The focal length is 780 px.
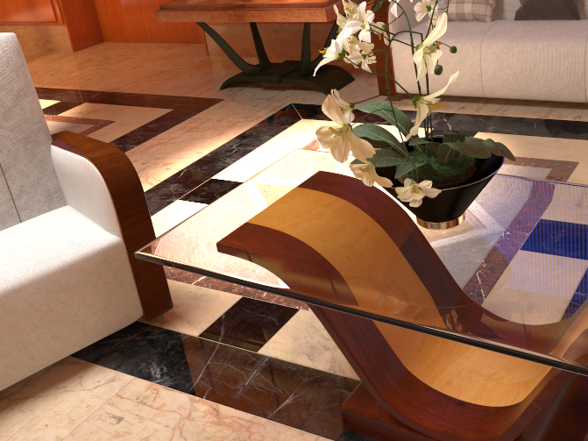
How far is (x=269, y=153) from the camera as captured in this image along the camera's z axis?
3894 millimetres

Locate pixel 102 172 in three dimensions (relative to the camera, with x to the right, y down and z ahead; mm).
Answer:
(-585, -150, 2416)

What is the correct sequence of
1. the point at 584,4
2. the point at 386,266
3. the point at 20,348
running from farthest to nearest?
the point at 584,4 > the point at 20,348 > the point at 386,266

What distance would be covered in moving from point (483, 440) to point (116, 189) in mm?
1304

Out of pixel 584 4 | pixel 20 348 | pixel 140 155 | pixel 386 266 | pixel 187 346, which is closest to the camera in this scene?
pixel 386 266

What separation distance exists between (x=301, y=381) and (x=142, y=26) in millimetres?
5062

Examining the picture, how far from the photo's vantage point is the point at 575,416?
1.85 metres

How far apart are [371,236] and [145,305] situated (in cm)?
98

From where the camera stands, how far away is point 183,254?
2.00 meters

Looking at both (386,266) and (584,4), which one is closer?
(386,266)

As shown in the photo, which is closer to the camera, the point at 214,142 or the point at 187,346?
the point at 187,346

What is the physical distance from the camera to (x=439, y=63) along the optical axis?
400 centimetres

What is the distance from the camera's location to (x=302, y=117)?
170 inches

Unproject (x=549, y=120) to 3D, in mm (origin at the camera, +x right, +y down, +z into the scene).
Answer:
(1248, -486, 3703)

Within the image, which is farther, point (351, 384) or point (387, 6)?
point (387, 6)

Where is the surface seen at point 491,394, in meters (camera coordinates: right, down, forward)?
(0.49, 0.43, 1.93)

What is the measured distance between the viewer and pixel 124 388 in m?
2.38

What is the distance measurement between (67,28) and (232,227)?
17.1 feet

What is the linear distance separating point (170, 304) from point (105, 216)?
38 centimetres

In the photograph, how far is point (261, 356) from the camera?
2400 mm

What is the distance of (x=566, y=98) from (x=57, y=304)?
2571 millimetres

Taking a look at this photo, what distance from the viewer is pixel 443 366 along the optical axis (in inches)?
80.2

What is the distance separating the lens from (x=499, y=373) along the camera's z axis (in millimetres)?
1991
